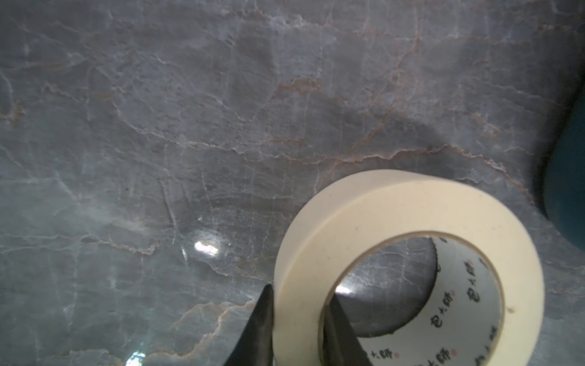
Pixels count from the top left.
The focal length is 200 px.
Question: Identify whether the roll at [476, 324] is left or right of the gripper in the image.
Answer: Should be right.

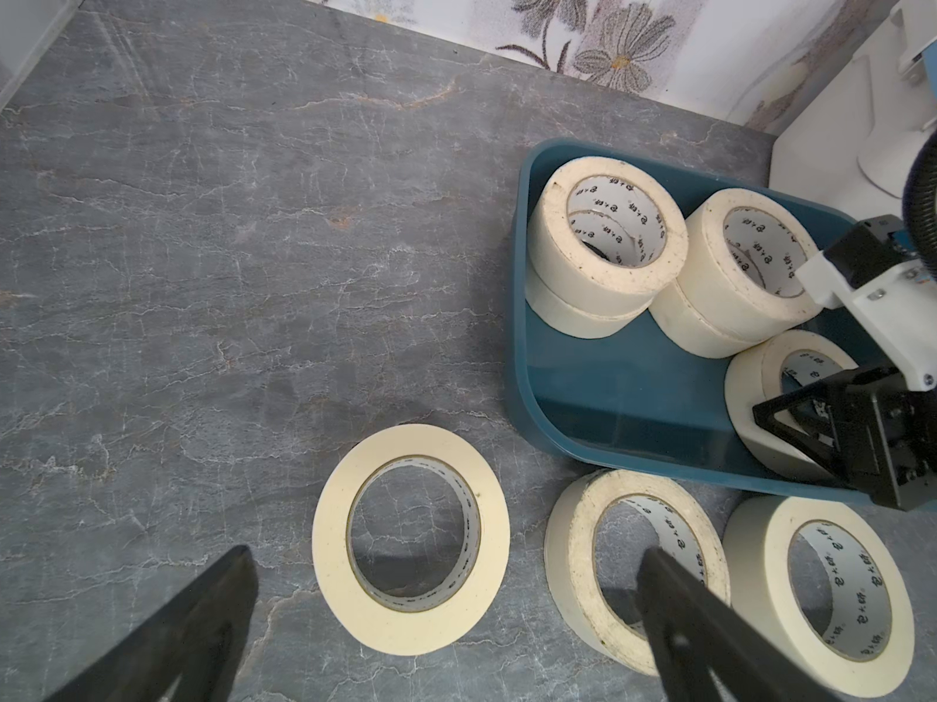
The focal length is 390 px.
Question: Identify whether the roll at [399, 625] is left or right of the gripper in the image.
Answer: Should be left.

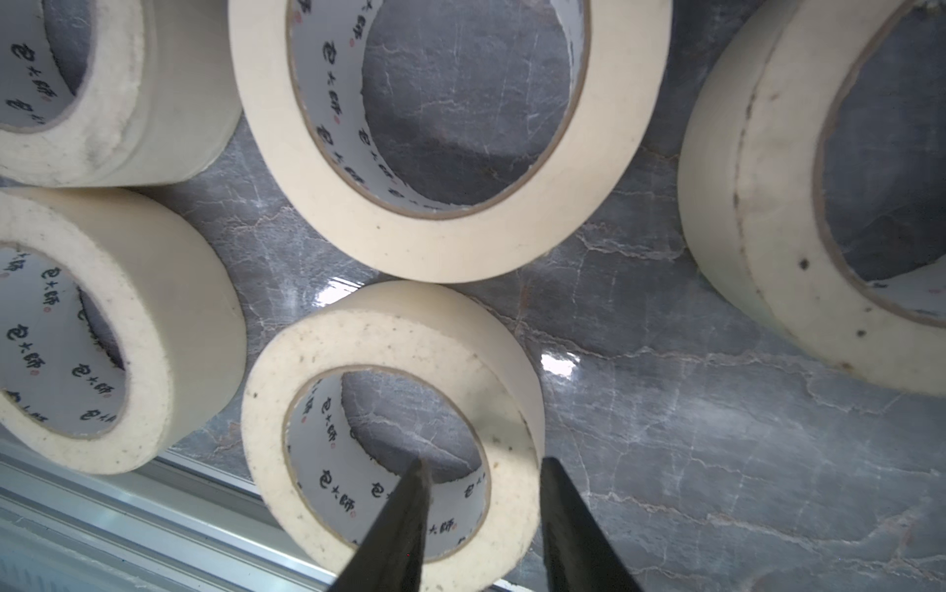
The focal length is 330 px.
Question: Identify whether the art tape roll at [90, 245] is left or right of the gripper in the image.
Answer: Should be left.

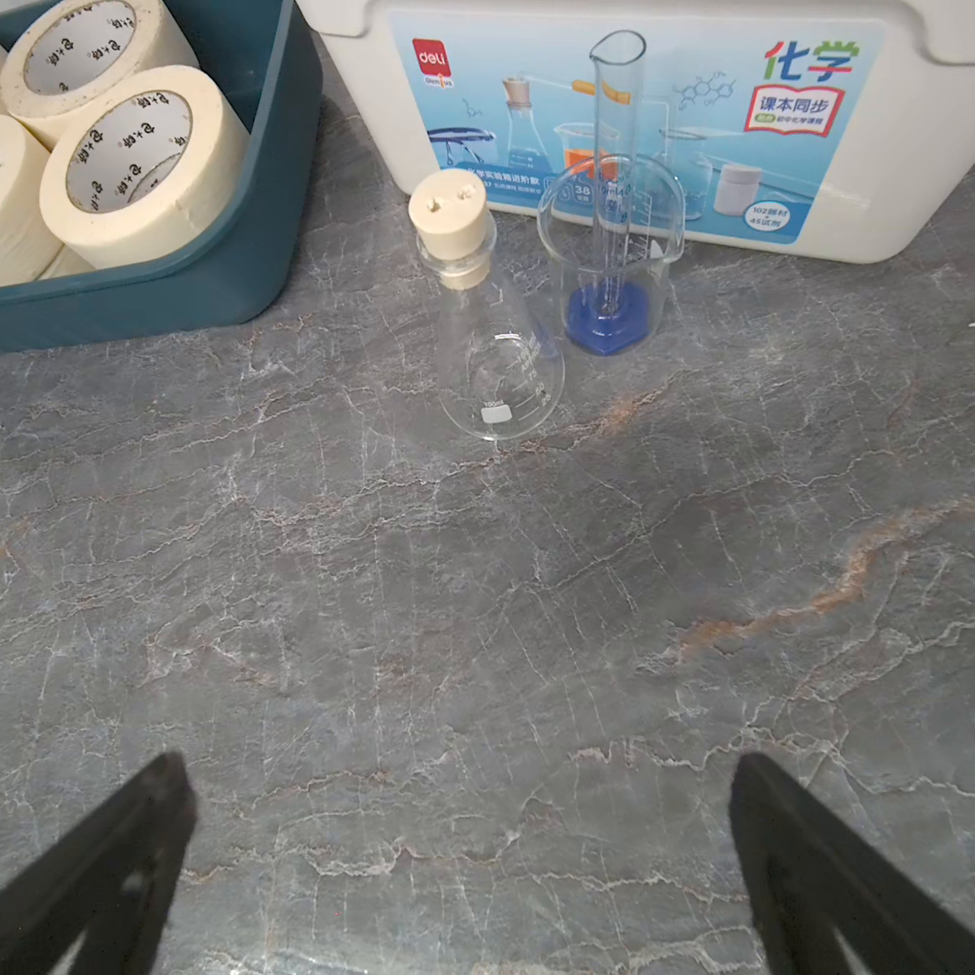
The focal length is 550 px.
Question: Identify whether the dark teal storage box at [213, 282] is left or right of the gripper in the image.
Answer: Should be left.

